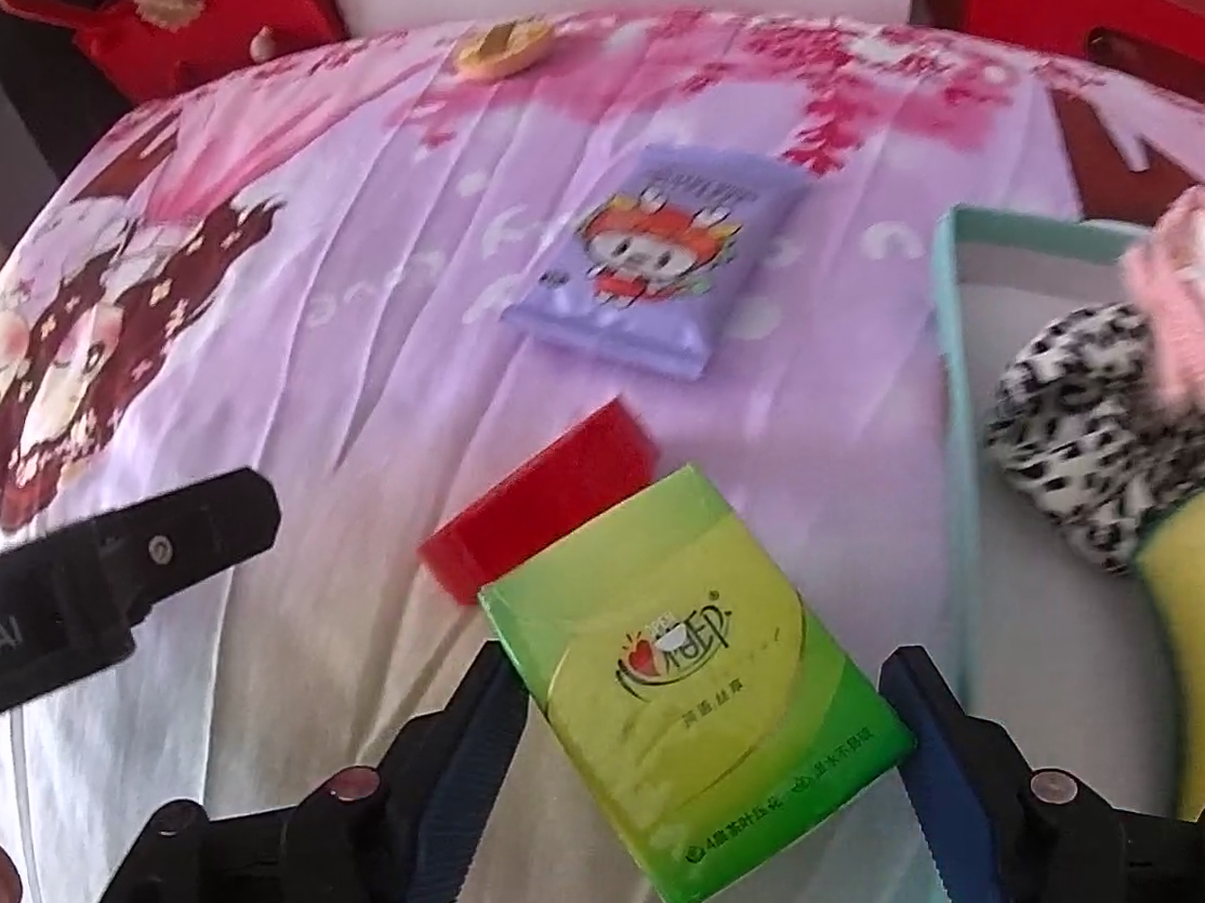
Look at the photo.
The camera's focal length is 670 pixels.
The green tissue pack at <712, 713> width? Answer in inches. Tell me briefly.
1.7 inches or so.
Roughly how far is the purple wipes pack at <645, 278> from the green tissue pack at <712, 713> in the actual scene? Answer in inches. Tell me briefly.
Around 5.1 inches, point to point.
When you look at this photo, can you tell me which of the two, the purple wipes pack at <645, 278> or the green tissue pack at <712, 713>, is positioned farther away from the camera that took it? Answer in a sentence.
That would be the purple wipes pack.
